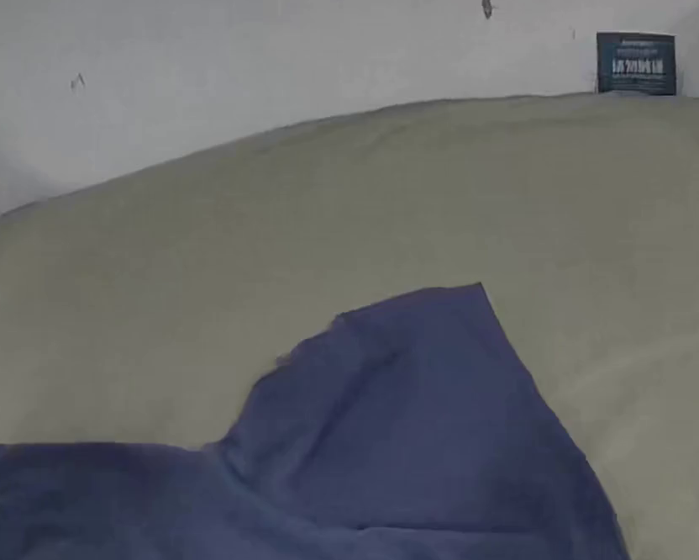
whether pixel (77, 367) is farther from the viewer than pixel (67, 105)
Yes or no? No.
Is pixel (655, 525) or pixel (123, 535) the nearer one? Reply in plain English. Pixel (655, 525) is the nearer one.
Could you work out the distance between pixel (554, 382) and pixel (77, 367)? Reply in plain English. approx 15.9 inches
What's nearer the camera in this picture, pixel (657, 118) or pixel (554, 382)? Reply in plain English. Should be pixel (554, 382).
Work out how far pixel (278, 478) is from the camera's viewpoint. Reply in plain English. Maybe 9.5 inches.
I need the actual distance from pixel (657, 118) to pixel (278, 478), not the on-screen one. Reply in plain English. Roughly 28.6 inches.
